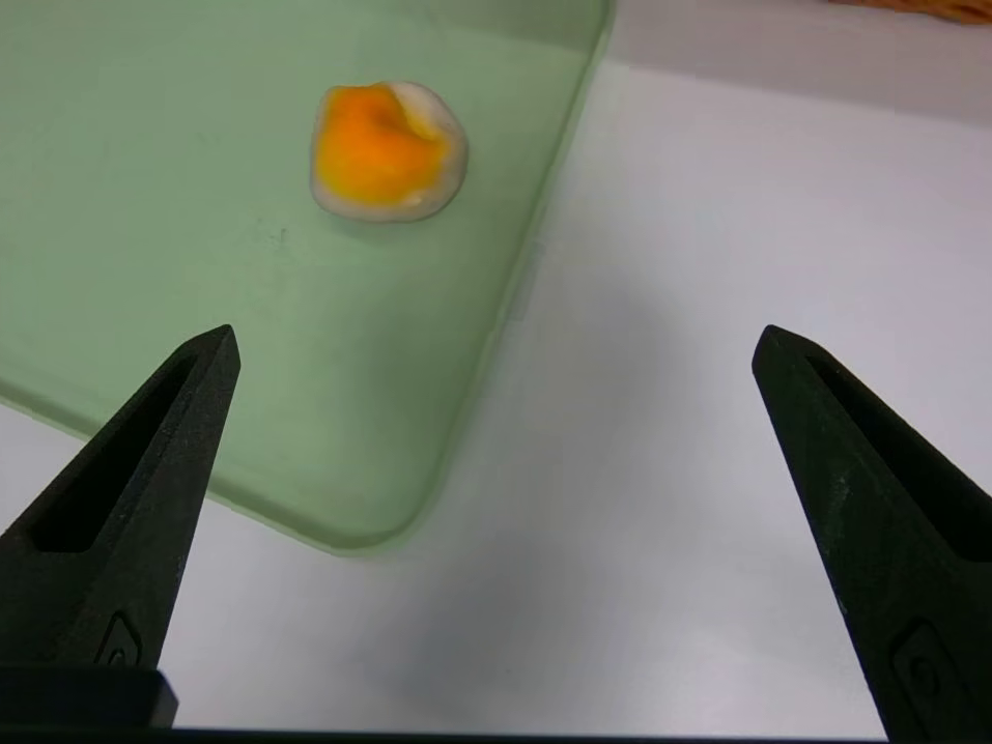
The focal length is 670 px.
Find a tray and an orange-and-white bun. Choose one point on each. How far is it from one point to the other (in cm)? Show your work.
Tray: pixel (59, 216), depth: about 32.8 cm
Orange-and-white bun: pixel (391, 141), depth: about 24.8 cm
Offset in the image plane: about 16.8 cm
Depth offset = 32.8 - 24.8 = 8.0 cm
Straight-line distance = sqrt(offset in the image plane^2 + depth offset^2) = sqrt(16.8^2 + 8.0^2) = 18.6 cm
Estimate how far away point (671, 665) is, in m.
0.230
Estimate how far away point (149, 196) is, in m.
0.317
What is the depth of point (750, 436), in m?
0.238
